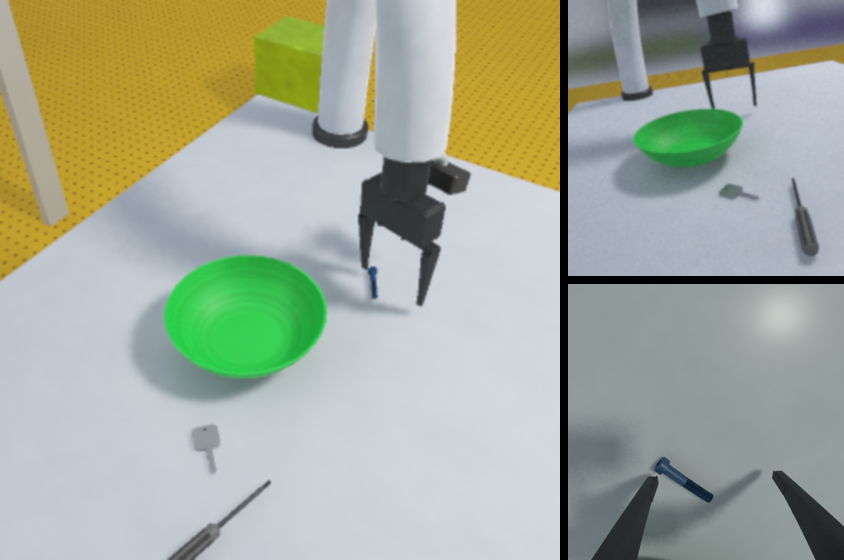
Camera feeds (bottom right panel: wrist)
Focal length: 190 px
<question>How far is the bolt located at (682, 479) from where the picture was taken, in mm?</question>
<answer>124 mm</answer>
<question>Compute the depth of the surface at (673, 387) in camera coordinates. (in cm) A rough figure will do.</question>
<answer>12 cm</answer>
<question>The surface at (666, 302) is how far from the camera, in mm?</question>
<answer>101 mm</answer>
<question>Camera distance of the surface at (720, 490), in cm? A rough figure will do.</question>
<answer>14 cm</answer>
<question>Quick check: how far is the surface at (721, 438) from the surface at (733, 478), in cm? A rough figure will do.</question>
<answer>4 cm</answer>
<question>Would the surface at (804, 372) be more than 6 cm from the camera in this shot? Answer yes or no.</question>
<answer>yes</answer>
